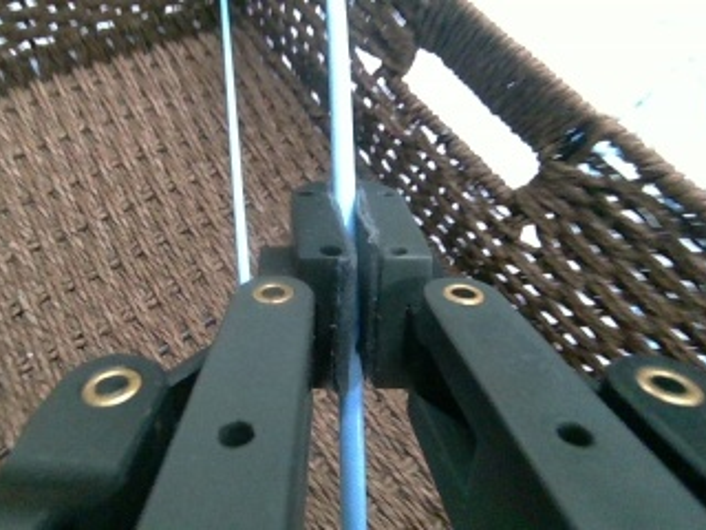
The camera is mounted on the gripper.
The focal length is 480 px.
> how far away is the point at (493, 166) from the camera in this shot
About 8.9 inches
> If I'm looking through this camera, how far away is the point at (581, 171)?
About 7.6 inches
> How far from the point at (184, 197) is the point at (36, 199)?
About 2.7 inches
